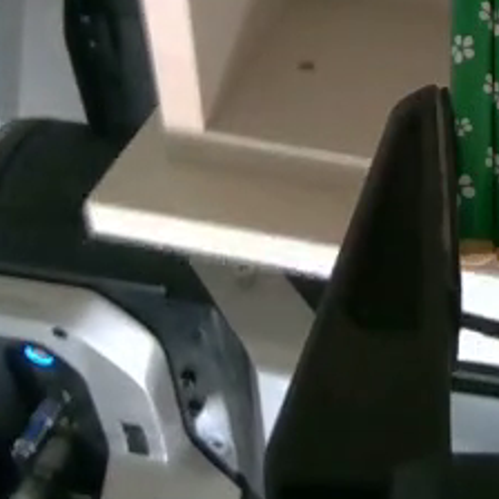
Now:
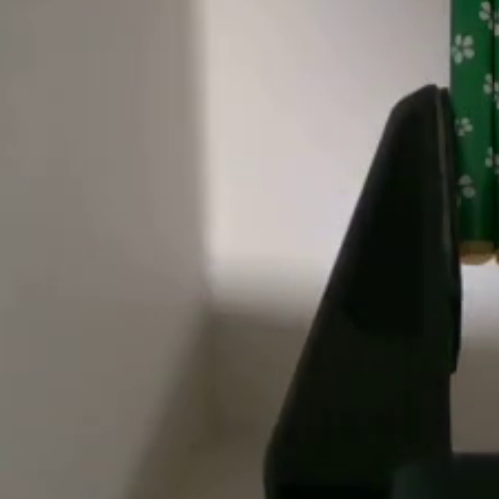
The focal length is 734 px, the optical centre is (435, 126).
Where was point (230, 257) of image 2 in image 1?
out of view
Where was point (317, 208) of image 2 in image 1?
out of view
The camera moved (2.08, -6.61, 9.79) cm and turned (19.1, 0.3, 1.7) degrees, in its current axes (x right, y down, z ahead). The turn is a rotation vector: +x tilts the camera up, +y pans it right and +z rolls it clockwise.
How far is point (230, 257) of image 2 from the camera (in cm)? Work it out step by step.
Same point in image 1: out of view, so can't triangulate
Depth by eye ≈ 29.0 cm
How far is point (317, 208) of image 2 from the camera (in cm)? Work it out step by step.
Same point in image 1: out of view, so can't triangulate
Depth by eye ≈ 27.8 cm
